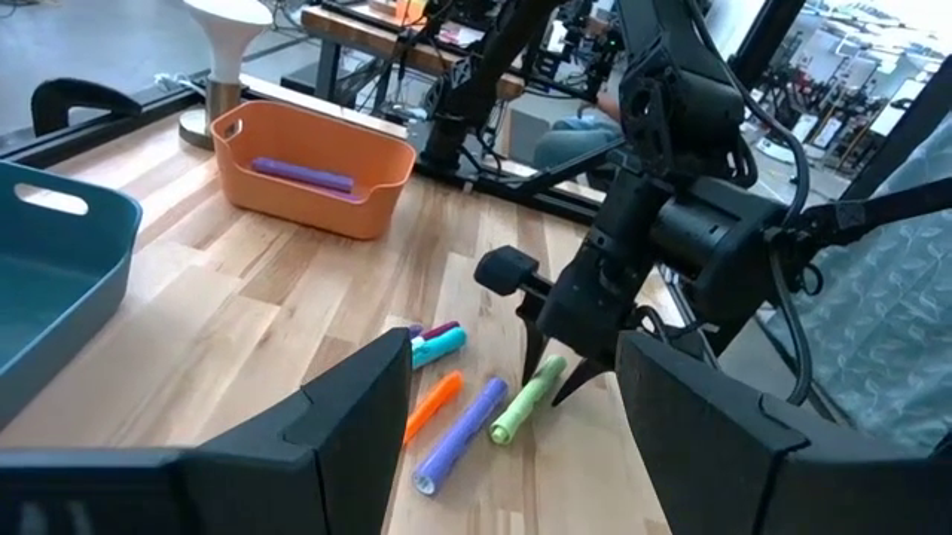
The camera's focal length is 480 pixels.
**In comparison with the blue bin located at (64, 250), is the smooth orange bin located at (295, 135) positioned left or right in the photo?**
right

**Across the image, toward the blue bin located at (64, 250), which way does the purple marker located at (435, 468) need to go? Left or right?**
left

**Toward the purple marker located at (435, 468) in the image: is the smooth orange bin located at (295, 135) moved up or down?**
down

